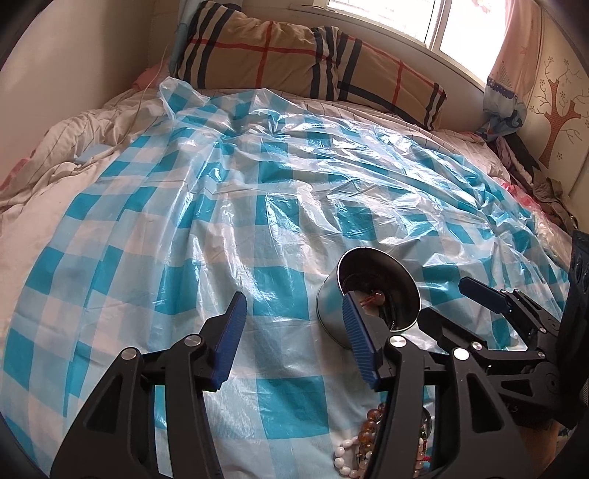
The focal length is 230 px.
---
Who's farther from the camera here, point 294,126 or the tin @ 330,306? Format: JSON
{"estimate": "point 294,126"}
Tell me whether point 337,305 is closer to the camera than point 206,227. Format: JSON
{"estimate": true}
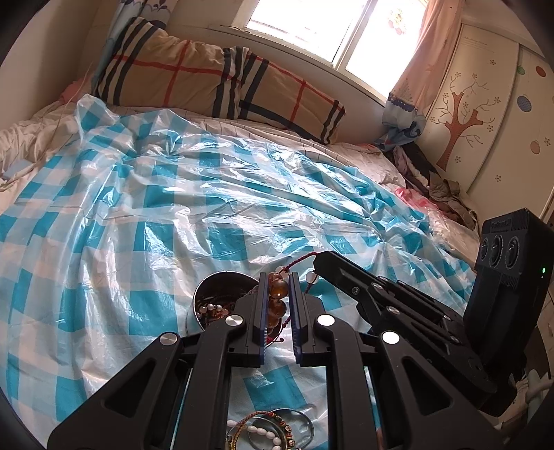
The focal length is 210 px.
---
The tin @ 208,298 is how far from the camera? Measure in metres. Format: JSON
{"estimate_m": 0.22}
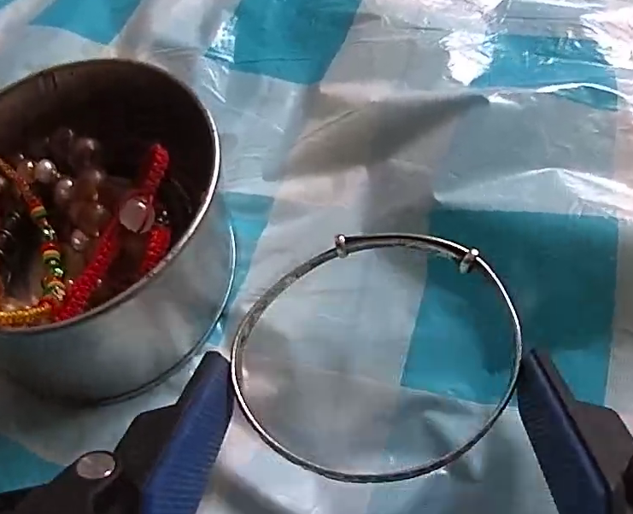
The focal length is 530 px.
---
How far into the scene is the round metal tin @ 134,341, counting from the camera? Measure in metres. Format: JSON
{"estimate_m": 0.12}
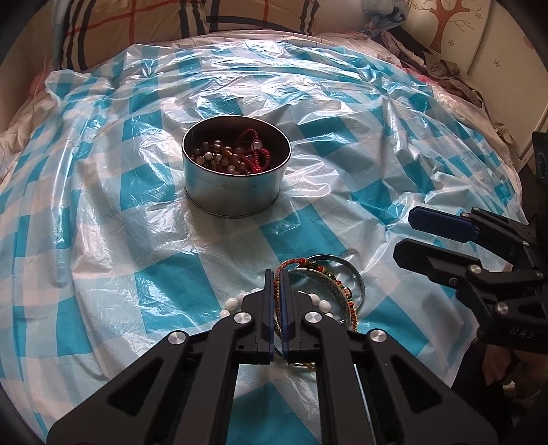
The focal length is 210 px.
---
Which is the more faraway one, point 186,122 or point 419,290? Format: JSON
{"estimate": "point 186,122"}
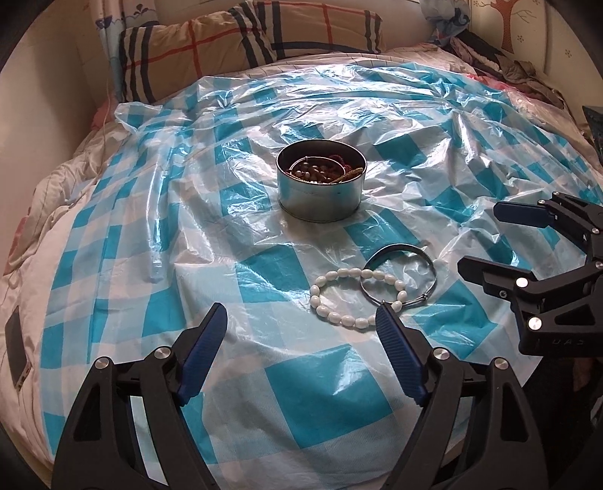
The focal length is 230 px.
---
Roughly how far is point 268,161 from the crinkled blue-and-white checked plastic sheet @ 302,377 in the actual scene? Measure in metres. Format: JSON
{"estimate_m": 0.27}
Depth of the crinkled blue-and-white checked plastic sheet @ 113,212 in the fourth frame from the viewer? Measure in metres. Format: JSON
{"estimate_m": 0.15}
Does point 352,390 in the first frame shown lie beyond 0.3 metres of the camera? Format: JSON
{"estimate": false}
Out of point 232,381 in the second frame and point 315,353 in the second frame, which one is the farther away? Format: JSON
{"estimate": "point 232,381 in the second frame"}
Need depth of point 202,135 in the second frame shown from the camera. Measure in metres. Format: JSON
{"estimate_m": 0.62}
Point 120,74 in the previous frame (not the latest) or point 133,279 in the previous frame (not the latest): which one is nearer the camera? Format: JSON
{"estimate": "point 133,279 in the previous frame (not the latest)"}
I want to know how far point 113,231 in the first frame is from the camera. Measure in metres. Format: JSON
{"estimate_m": 0.20}
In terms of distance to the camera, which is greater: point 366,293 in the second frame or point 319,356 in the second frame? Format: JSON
{"estimate": "point 366,293 in the second frame"}
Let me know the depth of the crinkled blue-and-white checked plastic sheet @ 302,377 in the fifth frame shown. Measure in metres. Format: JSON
{"estimate_m": 0.12}
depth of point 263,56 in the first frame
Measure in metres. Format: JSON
{"estimate_m": 0.61}
